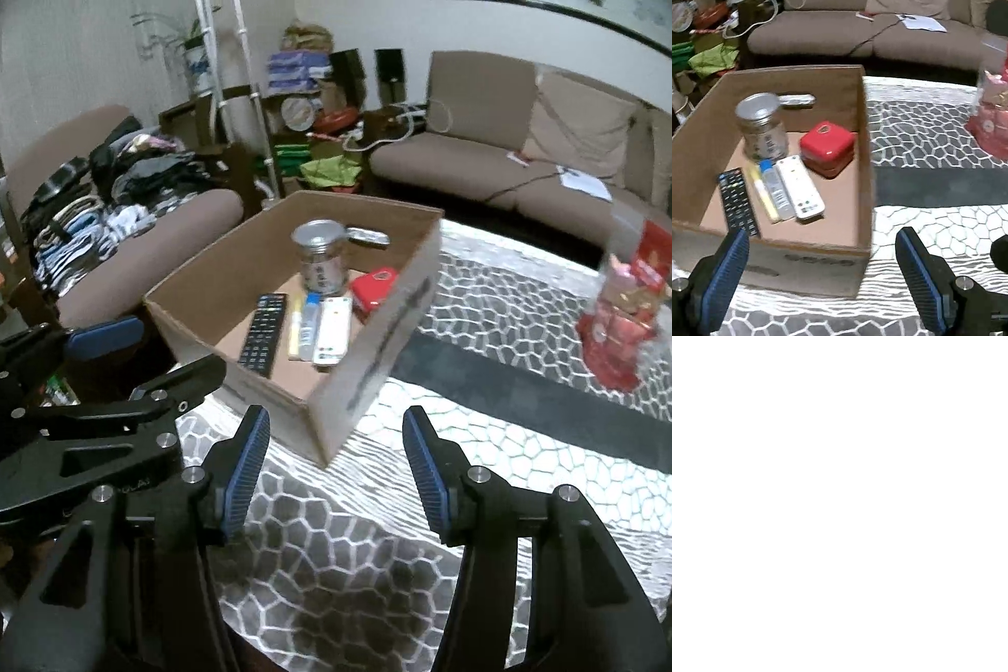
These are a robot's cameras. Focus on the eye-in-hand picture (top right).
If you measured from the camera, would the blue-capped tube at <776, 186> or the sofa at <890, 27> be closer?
The blue-capped tube
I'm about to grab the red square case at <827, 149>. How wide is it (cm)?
~8.4 centimeters
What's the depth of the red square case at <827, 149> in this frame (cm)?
~37.3 centimeters
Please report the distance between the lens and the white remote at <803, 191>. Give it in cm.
~35.8 centimeters
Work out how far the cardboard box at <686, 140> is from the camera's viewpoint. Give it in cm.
~31.6 centimeters
